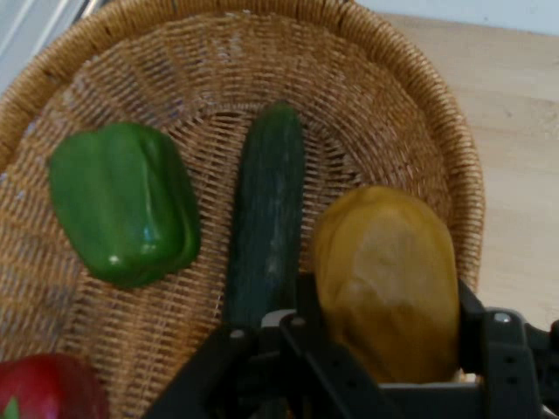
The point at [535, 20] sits 0.362 meters from the camera.
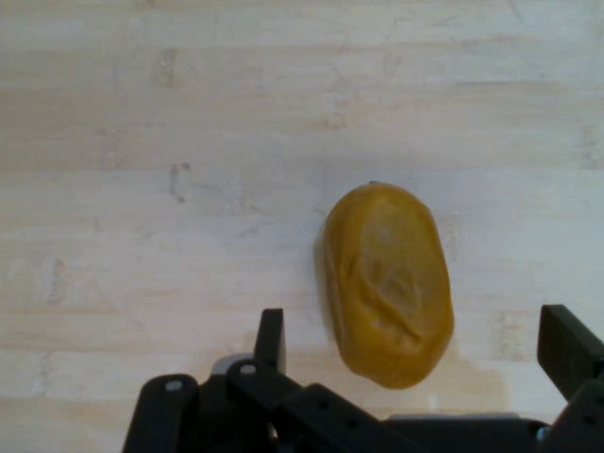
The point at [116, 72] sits 0.344 meters from the camera.
